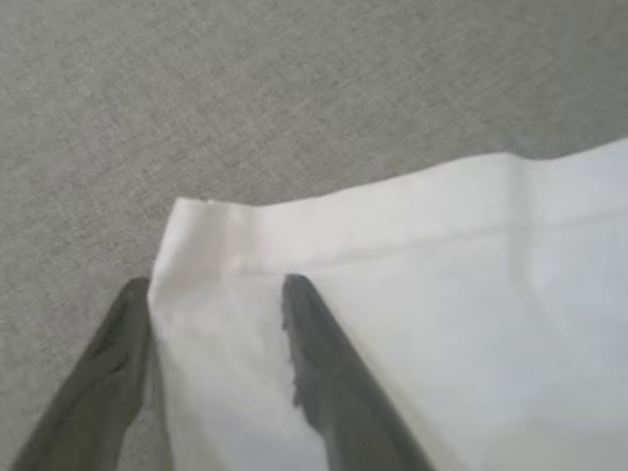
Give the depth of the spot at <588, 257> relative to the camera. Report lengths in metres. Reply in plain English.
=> Measured from the camera, the spot at <588, 257> is 0.114 metres away.
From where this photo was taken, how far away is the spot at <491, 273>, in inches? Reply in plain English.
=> In camera coordinates, the spot at <491, 273> has a depth of 4.3 inches.
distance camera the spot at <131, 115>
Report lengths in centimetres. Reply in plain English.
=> The spot at <131, 115> has a depth from the camera of 11.9 centimetres.
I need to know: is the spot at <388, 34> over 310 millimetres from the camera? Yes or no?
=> No
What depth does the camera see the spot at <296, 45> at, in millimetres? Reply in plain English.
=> Looking through the camera, the spot at <296, 45> is about 134 millimetres away.
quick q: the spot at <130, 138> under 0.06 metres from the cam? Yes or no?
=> No
